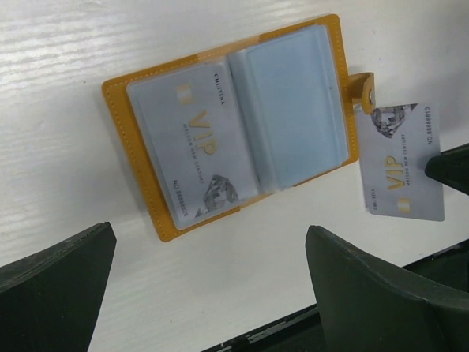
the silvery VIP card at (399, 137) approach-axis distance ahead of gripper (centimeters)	9.8
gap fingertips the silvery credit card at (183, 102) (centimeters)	8.8
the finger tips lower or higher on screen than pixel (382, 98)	lower
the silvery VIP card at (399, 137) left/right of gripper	right
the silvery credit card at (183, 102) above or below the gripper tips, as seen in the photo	above
